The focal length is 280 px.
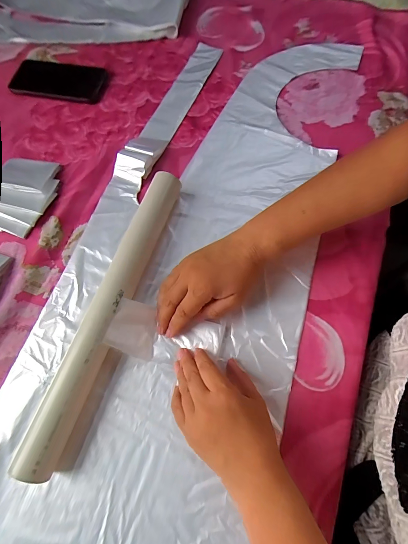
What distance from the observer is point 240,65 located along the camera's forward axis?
19.42 inches

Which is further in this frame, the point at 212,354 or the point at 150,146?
the point at 150,146

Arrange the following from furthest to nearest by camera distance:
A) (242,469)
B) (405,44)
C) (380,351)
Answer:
1. (405,44)
2. (380,351)
3. (242,469)

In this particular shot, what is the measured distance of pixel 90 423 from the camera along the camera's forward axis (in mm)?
294

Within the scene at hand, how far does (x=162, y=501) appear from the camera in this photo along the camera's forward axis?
271 mm

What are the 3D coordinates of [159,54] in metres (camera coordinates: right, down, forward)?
(-0.080, -0.386, 0.511)

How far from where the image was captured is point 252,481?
22.3cm

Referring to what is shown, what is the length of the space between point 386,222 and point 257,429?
0.309 m

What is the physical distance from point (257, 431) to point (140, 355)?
0.479ft

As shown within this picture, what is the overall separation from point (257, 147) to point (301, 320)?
10.29 inches

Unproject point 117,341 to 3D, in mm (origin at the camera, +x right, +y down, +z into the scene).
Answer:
(-94, 75, 308)

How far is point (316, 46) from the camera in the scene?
1.621 ft

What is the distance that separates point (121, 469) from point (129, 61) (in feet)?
2.009

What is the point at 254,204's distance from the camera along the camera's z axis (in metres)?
0.389

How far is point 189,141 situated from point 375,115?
286mm

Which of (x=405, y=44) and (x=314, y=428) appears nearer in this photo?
(x=314, y=428)

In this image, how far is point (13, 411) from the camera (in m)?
0.305

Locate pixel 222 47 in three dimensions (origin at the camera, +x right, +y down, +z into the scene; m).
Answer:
(0.032, -0.401, 0.516)

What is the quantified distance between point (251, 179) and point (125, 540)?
431mm

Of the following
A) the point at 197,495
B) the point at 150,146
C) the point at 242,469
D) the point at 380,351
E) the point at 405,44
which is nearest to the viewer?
the point at 242,469

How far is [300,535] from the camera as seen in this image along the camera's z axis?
0.671ft

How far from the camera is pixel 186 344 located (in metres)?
0.325

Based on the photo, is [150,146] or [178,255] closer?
[178,255]
